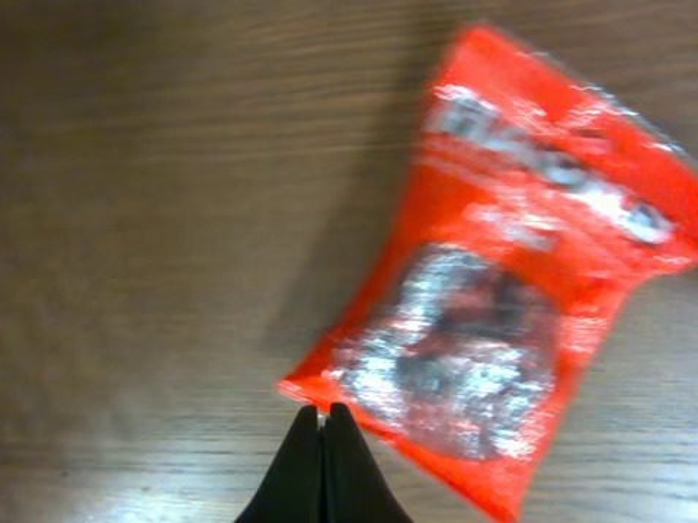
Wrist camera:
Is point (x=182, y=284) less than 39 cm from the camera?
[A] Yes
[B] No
[A] Yes
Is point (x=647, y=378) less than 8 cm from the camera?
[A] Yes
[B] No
[B] No
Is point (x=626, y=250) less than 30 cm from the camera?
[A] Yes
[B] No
[A] Yes
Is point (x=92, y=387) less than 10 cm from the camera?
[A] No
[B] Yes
[A] No
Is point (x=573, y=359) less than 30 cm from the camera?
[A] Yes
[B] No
[A] Yes
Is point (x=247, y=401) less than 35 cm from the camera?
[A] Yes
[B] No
[A] Yes
